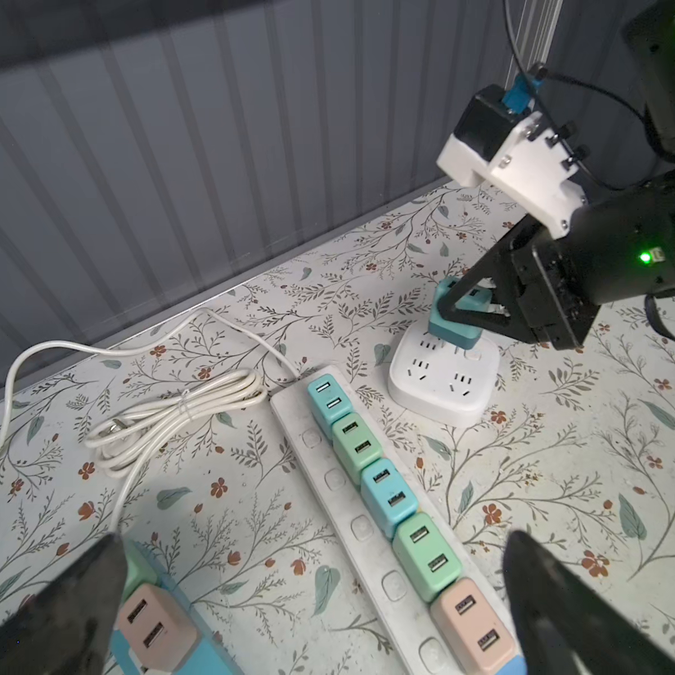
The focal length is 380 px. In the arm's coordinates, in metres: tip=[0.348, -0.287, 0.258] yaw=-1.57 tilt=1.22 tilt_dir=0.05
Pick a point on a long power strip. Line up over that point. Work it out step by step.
Long power strip: at (415, 636)
Where the gripper would land: (350, 660)
Error right in the image ≈ 0.046 m
Error up in the image ≈ 0.008 m
Image right, in the arm's axes = (cos(yaw), sin(yaw)) = (cos(-1.57), sin(-1.57)) = (0.001, -1.000)
Image up, in the arm's axes = (-sin(yaw), cos(yaw)) = (1.000, 0.001)
Move = error right × image right + error up × image up = 0.046 × (0.001, -1.000) + 0.008 × (1.000, 0.001) = (0.008, -0.046) m
Target = tip + move = (0.348, -0.287) + (0.008, -0.046) = (0.356, -0.333) m
Length of the move = √(0.008² + (-0.046)²) = 0.047 m
Lined up before the move (within 0.02 m)? 0.047 ≥ 0.02, so no
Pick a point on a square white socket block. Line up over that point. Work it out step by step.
Square white socket block: at (442, 378)
Where the gripper would land: (350, 660)
Error right in the image ≈ 0.107 m
Error up in the image ≈ 0.200 m
Image right, in the arm's axes = (cos(yaw), sin(yaw)) = (cos(-1.57), sin(-1.57)) = (0.001, -1.000)
Image up, in the arm's axes = (-sin(yaw), cos(yaw)) = (1.000, 0.001)
Move = error right × image right + error up × image up = 0.107 × (0.001, -1.000) + 0.200 × (1.000, 0.001) = (0.200, -0.107) m
Target = tip + move = (0.348, -0.287) + (0.200, -0.107) = (0.548, -0.394) m
Length of the move = √(0.200² + (-0.107)²) = 0.227 m
Lined up before the move (within 0.02 m)? 0.227 ≥ 0.02, so no
